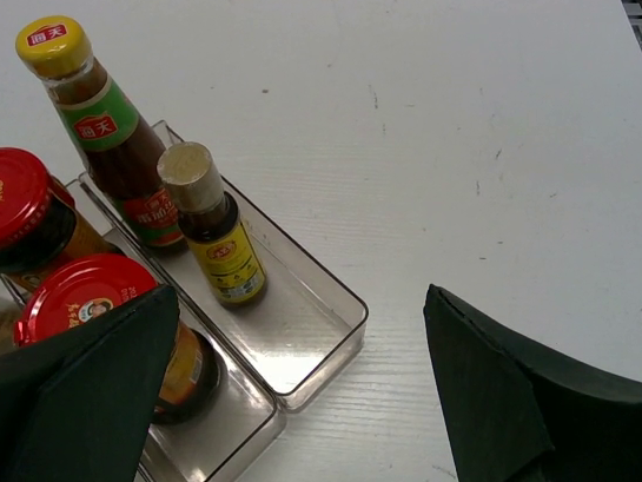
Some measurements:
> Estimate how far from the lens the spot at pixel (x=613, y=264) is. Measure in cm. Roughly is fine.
Maybe 36 cm.
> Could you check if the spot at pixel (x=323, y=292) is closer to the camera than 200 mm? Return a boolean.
False
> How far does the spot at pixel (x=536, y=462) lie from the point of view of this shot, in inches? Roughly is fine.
3 in from the camera.
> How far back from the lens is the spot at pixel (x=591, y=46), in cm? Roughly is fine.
Around 49 cm.
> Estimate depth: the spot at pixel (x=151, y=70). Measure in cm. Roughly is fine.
About 49 cm.
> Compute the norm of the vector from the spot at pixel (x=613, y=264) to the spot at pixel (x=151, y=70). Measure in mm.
It's about 475 mm.
